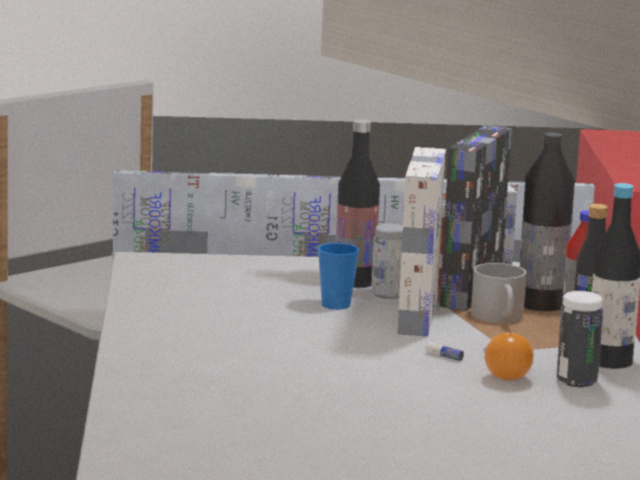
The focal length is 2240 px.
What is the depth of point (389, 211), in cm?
437.0
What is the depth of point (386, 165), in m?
7.780
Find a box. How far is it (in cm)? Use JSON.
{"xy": [421, 241], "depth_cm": 375.7}
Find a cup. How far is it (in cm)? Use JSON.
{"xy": [337, 274], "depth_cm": 390.1}
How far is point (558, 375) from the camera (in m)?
3.598
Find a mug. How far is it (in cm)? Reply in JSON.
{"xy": [498, 293], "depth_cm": 387.4}
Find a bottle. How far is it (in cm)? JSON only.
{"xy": [546, 226], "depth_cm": 392.1}
